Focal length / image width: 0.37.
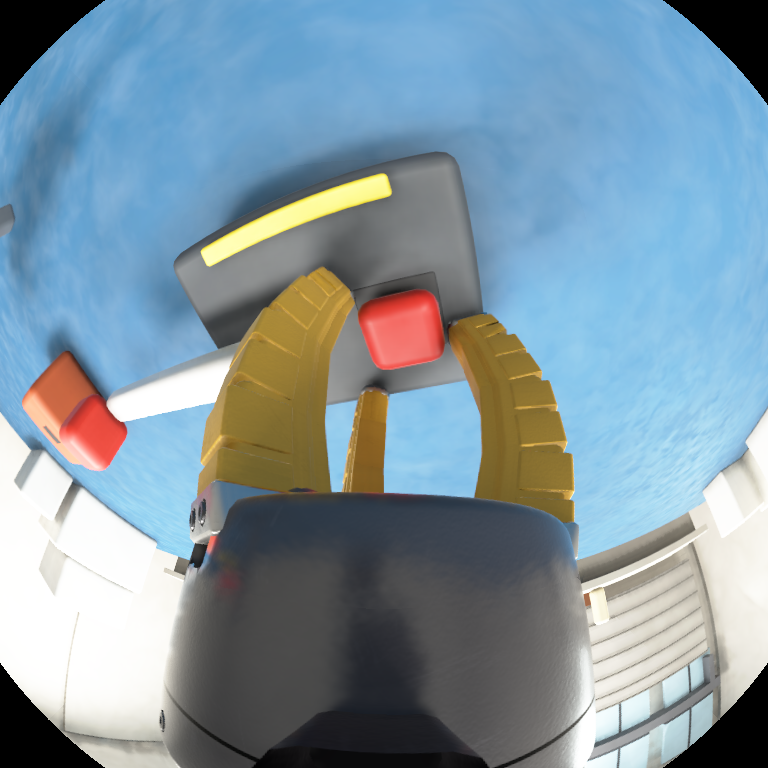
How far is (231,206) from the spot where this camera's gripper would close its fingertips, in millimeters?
138

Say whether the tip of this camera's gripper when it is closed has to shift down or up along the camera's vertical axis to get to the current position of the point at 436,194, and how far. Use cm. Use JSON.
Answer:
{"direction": "up", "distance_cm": 5.7}

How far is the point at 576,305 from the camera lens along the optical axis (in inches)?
6.82

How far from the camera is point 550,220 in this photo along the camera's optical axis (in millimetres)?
138

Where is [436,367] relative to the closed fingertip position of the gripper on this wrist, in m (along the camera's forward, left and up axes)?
(0.014, -0.024, -0.009)

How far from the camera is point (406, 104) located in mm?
101

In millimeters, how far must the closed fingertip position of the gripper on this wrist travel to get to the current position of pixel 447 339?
28

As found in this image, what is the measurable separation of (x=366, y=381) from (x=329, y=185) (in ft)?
0.33

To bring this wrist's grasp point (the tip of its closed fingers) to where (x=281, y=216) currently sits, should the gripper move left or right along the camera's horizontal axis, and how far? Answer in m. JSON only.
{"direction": "left", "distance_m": 0.045}

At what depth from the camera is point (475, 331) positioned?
11.3 cm

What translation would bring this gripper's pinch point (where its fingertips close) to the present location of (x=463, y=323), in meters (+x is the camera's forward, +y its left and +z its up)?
(-0.015, -0.031, 0.009)

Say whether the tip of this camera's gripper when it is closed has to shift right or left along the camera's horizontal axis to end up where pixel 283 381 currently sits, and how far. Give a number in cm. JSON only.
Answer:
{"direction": "left", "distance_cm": 2.6}

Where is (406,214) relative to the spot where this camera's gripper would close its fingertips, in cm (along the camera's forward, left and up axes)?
(-3.5, -0.5, 5.0)

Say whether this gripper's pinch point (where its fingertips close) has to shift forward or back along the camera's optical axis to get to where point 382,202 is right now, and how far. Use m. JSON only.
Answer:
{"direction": "back", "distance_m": 0.038}

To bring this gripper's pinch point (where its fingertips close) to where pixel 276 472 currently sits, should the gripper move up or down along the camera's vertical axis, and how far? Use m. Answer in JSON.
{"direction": "down", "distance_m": 0.033}

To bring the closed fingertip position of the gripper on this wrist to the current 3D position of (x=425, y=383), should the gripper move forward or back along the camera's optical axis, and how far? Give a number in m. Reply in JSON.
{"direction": "forward", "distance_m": 0.022}

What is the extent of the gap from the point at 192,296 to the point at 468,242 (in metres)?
0.14

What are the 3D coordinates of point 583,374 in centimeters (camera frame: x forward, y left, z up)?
(21.4, -17.9, 0.9)

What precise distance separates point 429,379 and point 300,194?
112 millimetres

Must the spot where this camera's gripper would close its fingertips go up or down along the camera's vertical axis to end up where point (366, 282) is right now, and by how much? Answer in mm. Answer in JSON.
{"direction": "up", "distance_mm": 27}
